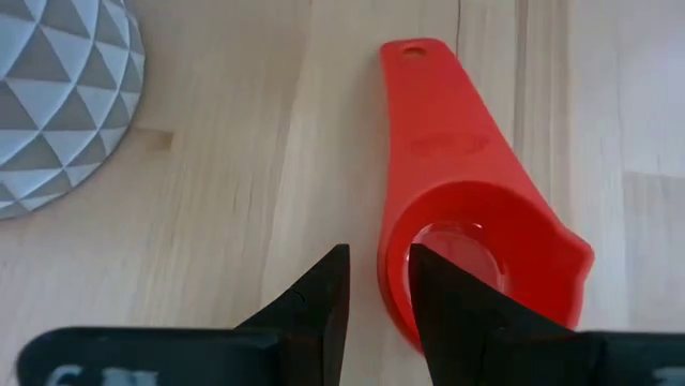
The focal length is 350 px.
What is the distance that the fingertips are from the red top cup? approx. 5.0 cm
